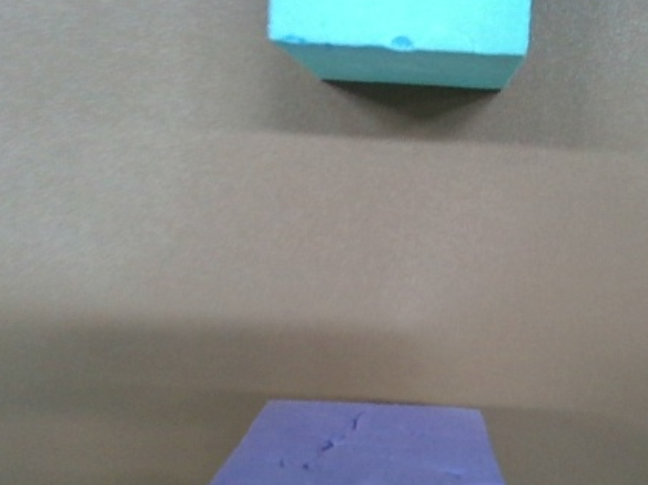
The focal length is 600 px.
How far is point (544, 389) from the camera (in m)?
0.212
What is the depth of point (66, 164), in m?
0.207
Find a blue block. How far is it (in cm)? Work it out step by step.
Location: (387, 8)
Opposite edges: (271, 10), (528, 10)
Apparent size = 528 - 271 = 257 px
Physical size: about 5.9 cm
Depth = focal length * physical size / apparent size = 600 * 5.9 / 257 = 13.8 cm
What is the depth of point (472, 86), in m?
0.186
